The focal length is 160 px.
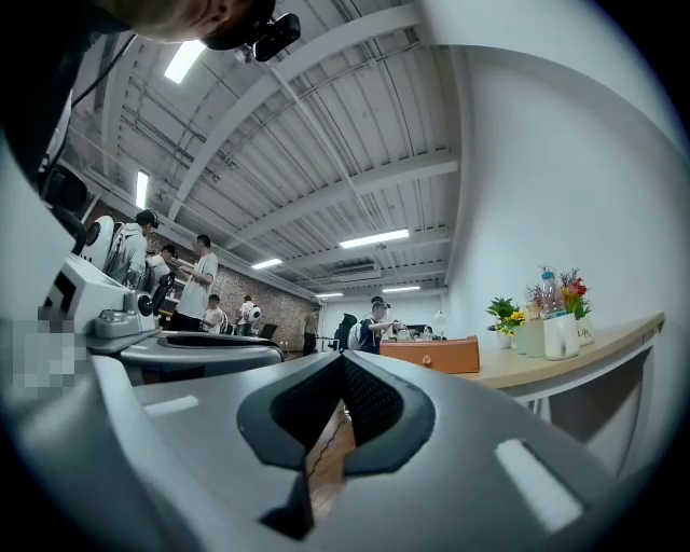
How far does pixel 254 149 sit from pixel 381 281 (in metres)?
4.94

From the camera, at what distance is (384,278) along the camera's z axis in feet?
17.32

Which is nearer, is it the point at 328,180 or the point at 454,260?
the point at 328,180

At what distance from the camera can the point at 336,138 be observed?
1.74 meters

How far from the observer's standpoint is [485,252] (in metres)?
1.69

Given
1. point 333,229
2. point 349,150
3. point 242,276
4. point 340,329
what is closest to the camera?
point 349,150

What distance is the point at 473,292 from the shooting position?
92.46 inches

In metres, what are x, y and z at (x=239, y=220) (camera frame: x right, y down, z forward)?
(-2.486, -1.233, 3.341)

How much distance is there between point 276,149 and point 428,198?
255.6 centimetres

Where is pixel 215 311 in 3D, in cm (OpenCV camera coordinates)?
(-247.4, 73.2, 255.7)

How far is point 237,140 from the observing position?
1.64 metres

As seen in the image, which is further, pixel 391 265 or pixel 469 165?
pixel 391 265

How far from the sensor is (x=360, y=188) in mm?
2084

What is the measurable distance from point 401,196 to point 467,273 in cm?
186.9

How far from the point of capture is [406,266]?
5054mm

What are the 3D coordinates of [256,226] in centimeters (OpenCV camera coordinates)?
(-193.6, -99.4, 319.8)

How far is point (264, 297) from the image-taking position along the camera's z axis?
5.34 metres

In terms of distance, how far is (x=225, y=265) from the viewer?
431.7 centimetres

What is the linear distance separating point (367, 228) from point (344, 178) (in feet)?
4.37

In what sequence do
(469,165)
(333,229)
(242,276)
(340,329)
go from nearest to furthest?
(469,165) → (340,329) → (333,229) → (242,276)

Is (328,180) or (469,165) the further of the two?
(328,180)

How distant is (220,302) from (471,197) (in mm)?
6071

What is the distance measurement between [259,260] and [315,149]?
4.19 metres
